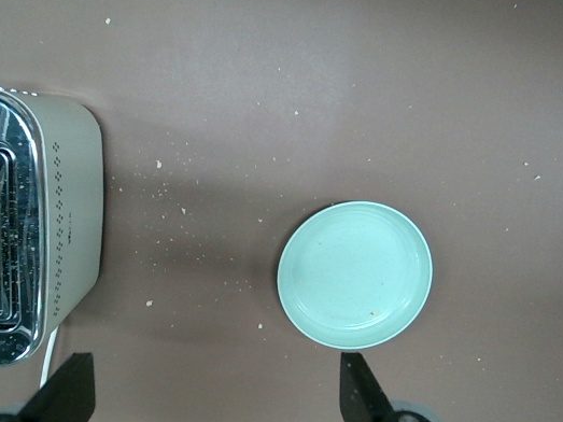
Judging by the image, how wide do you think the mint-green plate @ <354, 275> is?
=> 19.9 cm
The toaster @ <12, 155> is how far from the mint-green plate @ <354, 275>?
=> 41.6 cm
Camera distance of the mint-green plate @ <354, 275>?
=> 54.7 cm
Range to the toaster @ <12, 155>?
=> 33.4 cm
